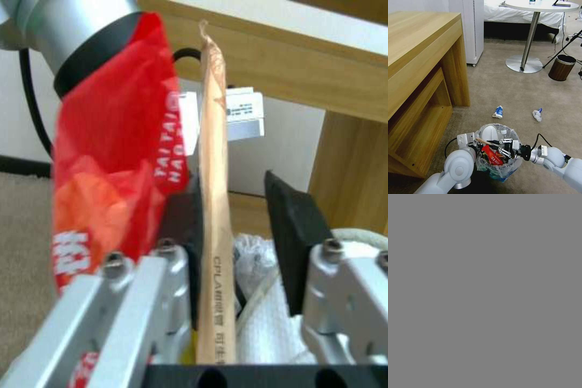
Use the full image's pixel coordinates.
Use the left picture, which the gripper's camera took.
Q: How far does pixel (x=344, y=61) sit from pixel (x=263, y=75) in inches? A rough figure will do.
A: Approx. 6 in.
Q: Who is nearer to the camera, pixel (x=349, y=81) or pixel (x=299, y=160)?
A: Pixel (x=349, y=81).
Q: Pixel (x=360, y=85) and pixel (x=238, y=174): which one is nearer to the camera?
A: Pixel (x=360, y=85).
